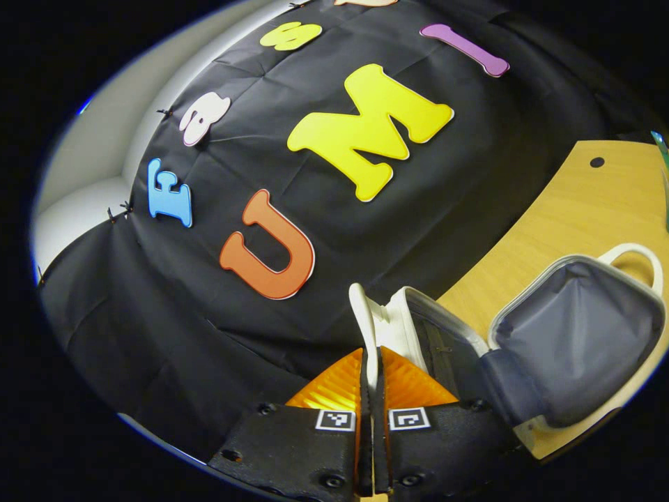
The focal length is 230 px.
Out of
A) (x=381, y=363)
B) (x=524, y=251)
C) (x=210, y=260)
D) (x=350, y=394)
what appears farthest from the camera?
(x=210, y=260)

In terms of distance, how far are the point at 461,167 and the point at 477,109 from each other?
8.04 inches

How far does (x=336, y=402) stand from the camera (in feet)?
0.25

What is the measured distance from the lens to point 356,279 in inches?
23.44

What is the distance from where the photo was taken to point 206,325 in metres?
0.69

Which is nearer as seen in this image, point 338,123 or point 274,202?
point 338,123

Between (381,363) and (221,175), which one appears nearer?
(381,363)

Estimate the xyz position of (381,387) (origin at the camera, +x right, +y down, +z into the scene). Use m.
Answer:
(0.020, 0.075, 0.088)

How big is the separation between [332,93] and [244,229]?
49.4cm

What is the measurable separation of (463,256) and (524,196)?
0.27m

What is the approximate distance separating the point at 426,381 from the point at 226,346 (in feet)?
2.65

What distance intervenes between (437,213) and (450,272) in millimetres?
186

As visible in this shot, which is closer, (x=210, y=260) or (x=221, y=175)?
(x=221, y=175)

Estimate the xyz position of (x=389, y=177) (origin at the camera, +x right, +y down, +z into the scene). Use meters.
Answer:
(0.126, -0.199, 0.491)

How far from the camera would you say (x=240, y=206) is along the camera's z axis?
61.6cm

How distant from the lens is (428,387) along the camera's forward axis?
81mm

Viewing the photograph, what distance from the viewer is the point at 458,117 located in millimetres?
392

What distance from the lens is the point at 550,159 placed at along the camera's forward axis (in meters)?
0.36

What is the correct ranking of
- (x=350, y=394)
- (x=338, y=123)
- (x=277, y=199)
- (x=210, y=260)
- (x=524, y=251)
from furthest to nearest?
(x=210, y=260), (x=277, y=199), (x=338, y=123), (x=524, y=251), (x=350, y=394)

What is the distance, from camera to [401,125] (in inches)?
17.22

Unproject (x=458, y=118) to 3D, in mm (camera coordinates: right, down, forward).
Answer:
(285, -379, 393)

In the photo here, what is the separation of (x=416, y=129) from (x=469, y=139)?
0.14m

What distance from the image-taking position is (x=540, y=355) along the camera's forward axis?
0.19 metres
